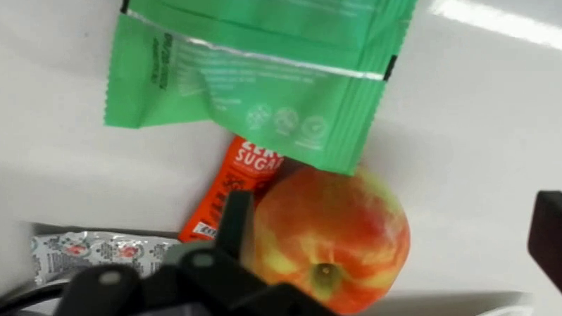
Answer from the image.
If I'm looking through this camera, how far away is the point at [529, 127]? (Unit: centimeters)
23.4 cm.
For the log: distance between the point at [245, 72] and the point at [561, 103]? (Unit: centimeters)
14.7 cm.
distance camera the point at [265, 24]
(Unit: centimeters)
16.4 cm.
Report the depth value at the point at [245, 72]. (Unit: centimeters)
17.2 cm.
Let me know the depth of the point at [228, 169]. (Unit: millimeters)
223 mm.
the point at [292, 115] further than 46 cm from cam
No.
